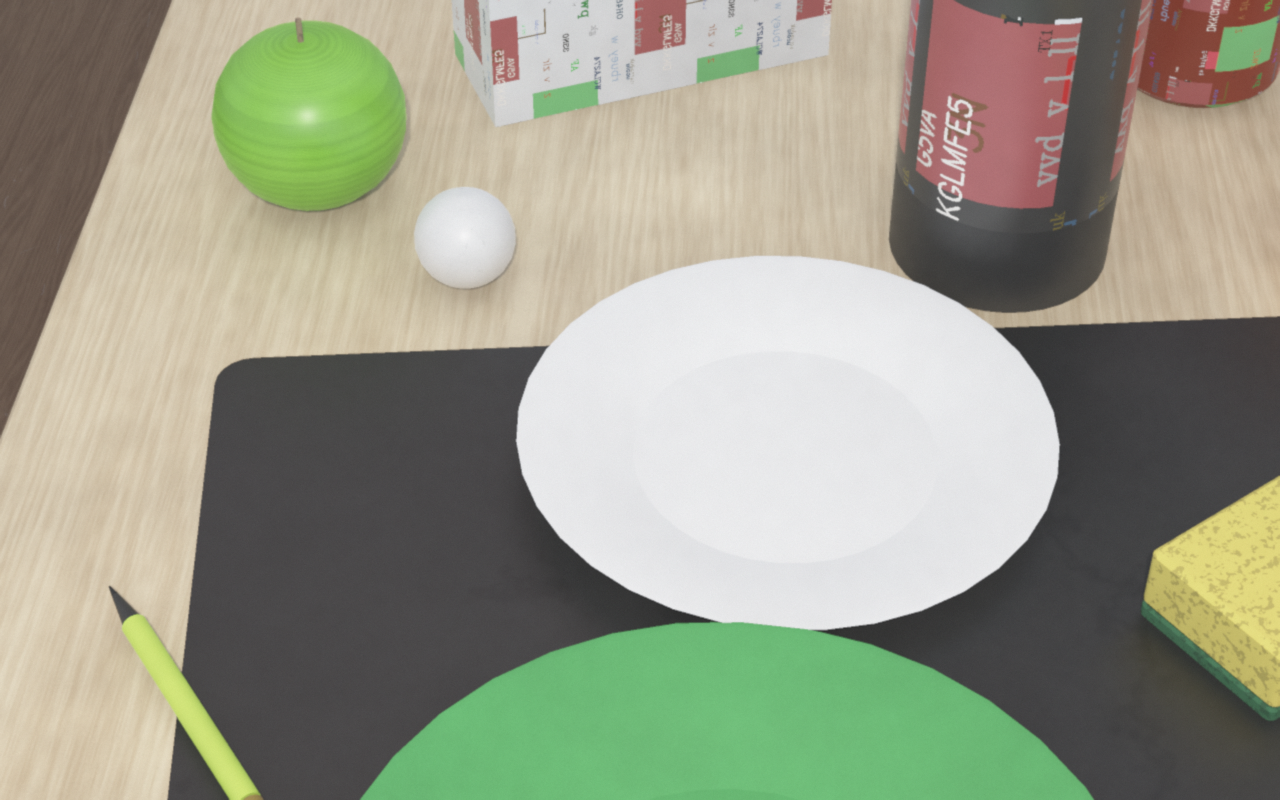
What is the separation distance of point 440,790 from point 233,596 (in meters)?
0.125

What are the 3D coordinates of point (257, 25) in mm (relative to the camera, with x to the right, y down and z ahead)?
(-175, -171, 1034)

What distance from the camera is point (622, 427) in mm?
826

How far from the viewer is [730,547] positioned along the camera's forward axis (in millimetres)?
785

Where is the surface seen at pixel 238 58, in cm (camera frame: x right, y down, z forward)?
(-16.0, -13.6, 89.9)

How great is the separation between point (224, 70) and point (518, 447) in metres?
0.218

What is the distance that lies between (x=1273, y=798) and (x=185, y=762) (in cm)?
34.5

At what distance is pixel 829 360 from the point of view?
33.72 inches

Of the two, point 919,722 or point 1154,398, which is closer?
point 919,722

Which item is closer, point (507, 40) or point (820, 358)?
point (820, 358)

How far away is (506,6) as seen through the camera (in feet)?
3.071

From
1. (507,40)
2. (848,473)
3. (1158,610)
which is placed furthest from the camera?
(507,40)

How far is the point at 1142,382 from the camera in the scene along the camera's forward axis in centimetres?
85.3

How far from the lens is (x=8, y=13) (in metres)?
2.222

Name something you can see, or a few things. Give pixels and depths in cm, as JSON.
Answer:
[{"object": "ball", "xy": [464, 237], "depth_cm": 86.8}]

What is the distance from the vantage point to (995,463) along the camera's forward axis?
0.805 meters

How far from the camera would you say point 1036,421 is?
0.815 m

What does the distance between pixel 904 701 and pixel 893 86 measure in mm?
369
